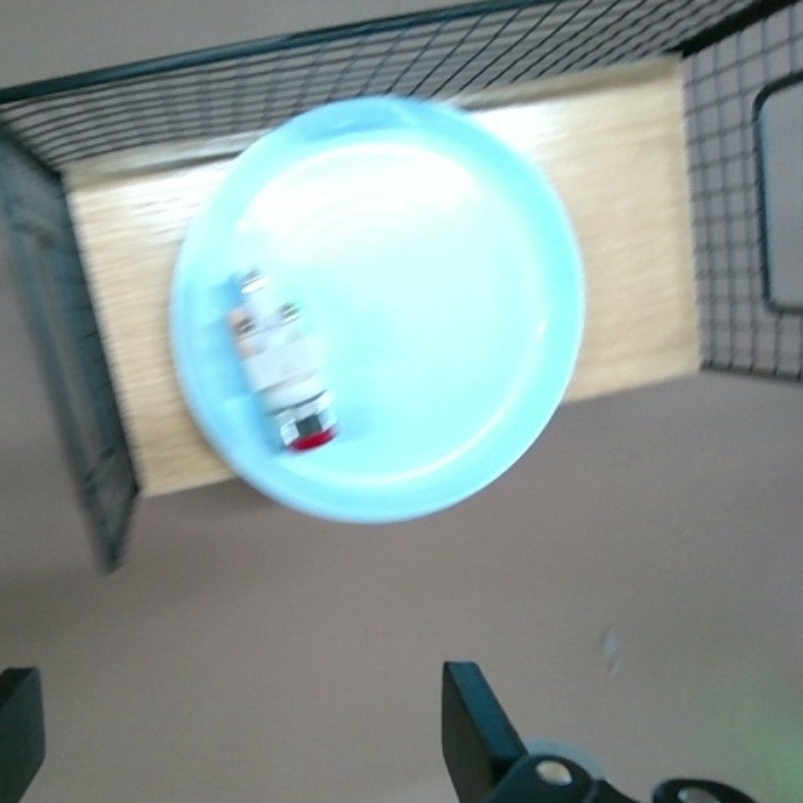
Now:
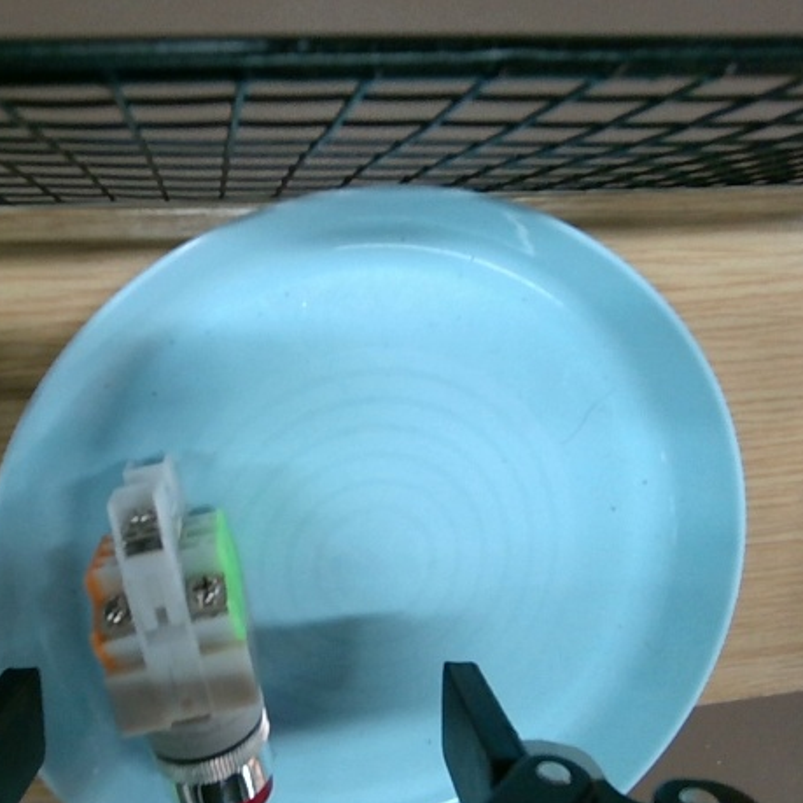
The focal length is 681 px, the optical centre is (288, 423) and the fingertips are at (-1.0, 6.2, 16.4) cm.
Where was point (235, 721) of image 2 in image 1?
[311, 383]
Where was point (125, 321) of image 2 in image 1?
[227, 191]
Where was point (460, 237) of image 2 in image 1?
[398, 121]
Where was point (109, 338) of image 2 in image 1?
[221, 201]
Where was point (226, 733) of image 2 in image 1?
[307, 390]
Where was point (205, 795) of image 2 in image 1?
[299, 426]
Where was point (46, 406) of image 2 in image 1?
[194, 240]
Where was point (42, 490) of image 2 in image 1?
[196, 292]
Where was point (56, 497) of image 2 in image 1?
[203, 295]
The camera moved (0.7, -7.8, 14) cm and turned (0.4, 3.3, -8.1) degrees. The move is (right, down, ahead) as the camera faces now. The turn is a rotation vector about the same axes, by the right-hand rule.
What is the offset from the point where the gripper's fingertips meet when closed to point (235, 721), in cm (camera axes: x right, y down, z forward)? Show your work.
Same point in image 1: (311, 383)
Lens distortion: small
With the camera's turn undone = (311, 383) rotated by (-0.4, -3.3, 8.1) degrees = (277, 389)
Parallax in y = 389 - 721 = -332 px
Pixels from centre = 389 - 423 = -34 px
Depth = (focal length * move down - pixels from centre * move ahead) / parallax = (681 * (-7.8) - (-34) * 14) / (-332) = (-5311.8 - (-476)) / (-332) = -4835.8 / (-332) = 14.6 cm
Right of the camera = (x - centre x) * depth / focal length = (235 - 288) * 14.6 / 681 = -1.1 cm
Down from the camera = (y - centre y) * depth / focal length = (721 - 423) * 14.6 / 681 = 6.4 cm
From the fingertips = (right, down, depth) - fingertips = (-1.1, 6.4, 14.6) - (-1.0, 6.2, 16.4) = (-0.1, 0.2, -1.8) cm
Between the fingers? yes
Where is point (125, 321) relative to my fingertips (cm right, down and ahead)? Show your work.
Same point in image 1: (227, 191)
Lens distortion: small
With the camera's turn undone = (227, 191) rotated by (-0.4, -3.3, 8.1) degrees = (221, 186)
Parallax in y = 186 - 321 = -135 px
Pixels from centre = 186 - 423 = -237 px
Depth = (focal length * move down - pixels from centre * move ahead) / parallax = (681 * (-7.8) - (-237) * 14) / (-135) = (-5311.8 - (-3318)) / (-135) = -1993.8 / (-135) = 14.8 cm
Right of the camera = (x - centre x) * depth / focal length = (125 - 288) * 14.8 / 681 = -3.5 cm
Down from the camera = (y - centre y) * depth / focal length = (321 - 423) * 14.8 / 681 = -2.2 cm
From the fingertips = (right, down, depth) - fingertips = (-3.5, -2.2, 14.8) - (-1.0, 6.2, 16.4) = (-2.5, -8.4, -1.6) cm
Between the fingers? no
